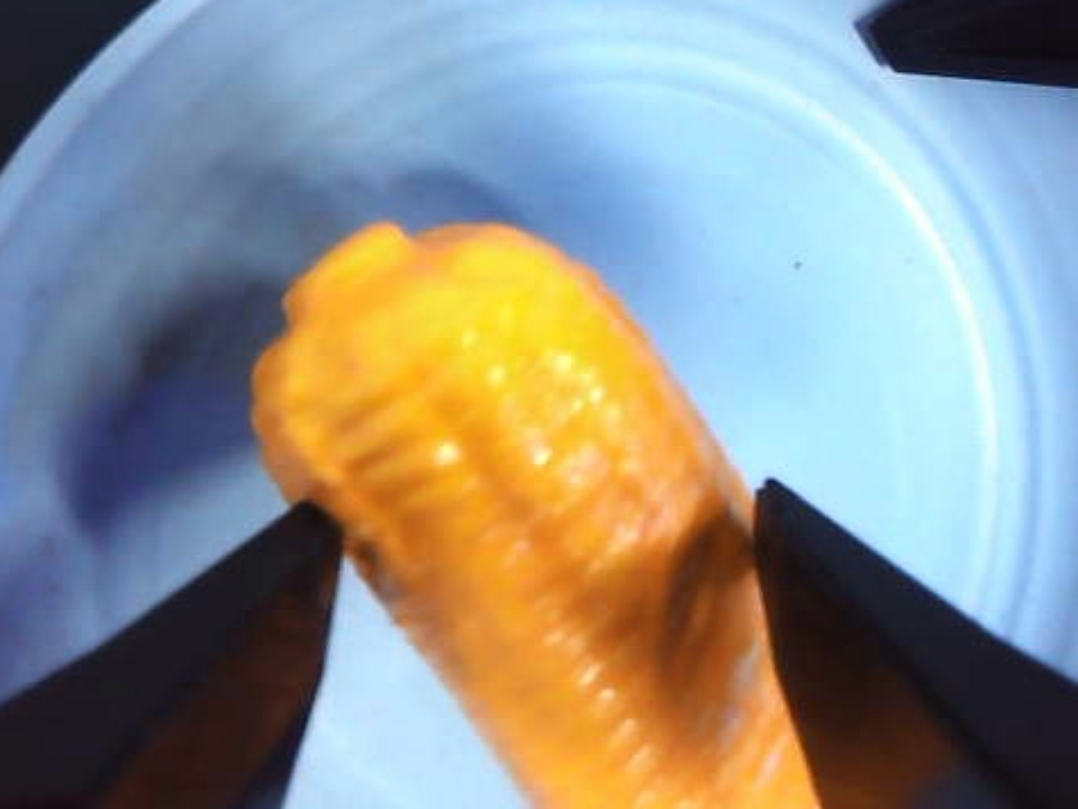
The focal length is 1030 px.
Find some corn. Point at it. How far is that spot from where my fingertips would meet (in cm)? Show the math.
Where the fingertips would meet: at (559, 513), depth ≈ 12.3 cm
Corn: at (515, 495), depth ≈ 11.2 cm
Ahead = object depth − fingertip depth = 11.2 − 12.3 = -1.1 cm
Right of the fingertips ≈ -0.5 cm
Down from the fingertips ≈ -0.5 cm
Total distance = √(ahead² + right² + down²) = √((-1.1)² + (-0.5)² + (-0.5)²) = 1.3 cm
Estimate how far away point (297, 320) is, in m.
0.118
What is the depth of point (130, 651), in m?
0.085
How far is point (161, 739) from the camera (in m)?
0.078
